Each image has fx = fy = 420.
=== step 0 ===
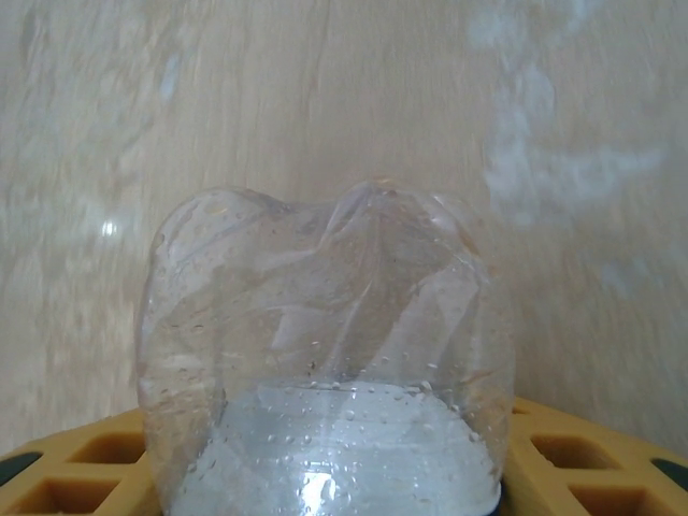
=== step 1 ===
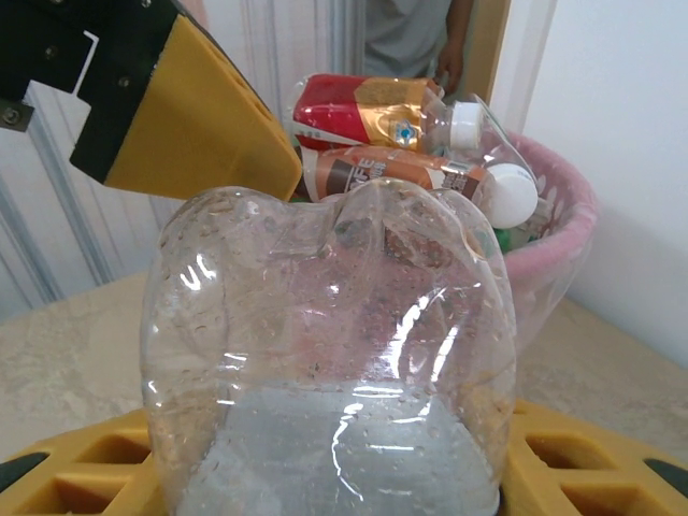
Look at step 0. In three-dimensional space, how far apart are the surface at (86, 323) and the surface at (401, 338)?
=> around 14.8 cm
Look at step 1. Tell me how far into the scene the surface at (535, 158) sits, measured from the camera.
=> around 36.9 cm
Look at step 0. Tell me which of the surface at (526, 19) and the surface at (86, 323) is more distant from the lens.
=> the surface at (86, 323)
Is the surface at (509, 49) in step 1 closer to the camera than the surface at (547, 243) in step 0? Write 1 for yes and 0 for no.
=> 0
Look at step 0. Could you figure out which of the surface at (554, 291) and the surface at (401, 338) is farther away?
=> the surface at (554, 291)
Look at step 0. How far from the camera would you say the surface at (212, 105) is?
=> around 13.5 cm
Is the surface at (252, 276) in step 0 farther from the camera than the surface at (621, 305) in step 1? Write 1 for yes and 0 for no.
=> 0
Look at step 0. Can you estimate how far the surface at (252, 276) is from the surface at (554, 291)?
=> around 6.3 cm
